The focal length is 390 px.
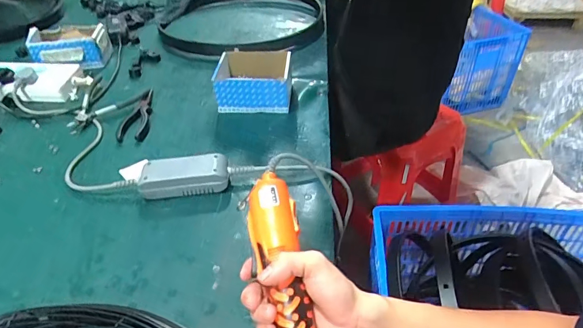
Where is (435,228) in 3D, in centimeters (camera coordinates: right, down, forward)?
(37.4, 16.7, 101.3)

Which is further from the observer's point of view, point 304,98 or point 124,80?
point 124,80

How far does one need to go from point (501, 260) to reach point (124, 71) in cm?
104.0

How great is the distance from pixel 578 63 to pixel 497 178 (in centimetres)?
70.8

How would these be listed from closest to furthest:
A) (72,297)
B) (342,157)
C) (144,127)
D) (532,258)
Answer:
1. (72,297)
2. (144,127)
3. (532,258)
4. (342,157)

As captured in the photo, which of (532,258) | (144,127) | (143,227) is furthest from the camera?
(532,258)

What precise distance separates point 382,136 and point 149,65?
0.758m

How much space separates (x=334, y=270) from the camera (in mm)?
366

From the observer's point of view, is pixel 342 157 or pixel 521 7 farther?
pixel 521 7

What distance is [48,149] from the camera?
0.652m

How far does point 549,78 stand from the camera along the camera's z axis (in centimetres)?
171.7

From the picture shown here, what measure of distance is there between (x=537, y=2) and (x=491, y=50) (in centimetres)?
86.7

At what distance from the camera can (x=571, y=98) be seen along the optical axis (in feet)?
4.795

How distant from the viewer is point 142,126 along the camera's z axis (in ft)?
2.257

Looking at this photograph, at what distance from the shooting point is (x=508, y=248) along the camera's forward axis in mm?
998

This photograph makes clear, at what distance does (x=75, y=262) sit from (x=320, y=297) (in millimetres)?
318

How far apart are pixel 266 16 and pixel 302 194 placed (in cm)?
75.0

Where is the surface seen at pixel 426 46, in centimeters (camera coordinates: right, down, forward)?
(33.3, -28.9, 96.2)

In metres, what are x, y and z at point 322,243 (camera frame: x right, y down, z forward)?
(0.039, 0.100, 0.492)

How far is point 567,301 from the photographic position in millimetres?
1066

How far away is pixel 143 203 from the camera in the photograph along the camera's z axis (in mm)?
561

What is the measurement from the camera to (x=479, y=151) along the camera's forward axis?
1.706 meters

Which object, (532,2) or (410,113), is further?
(532,2)
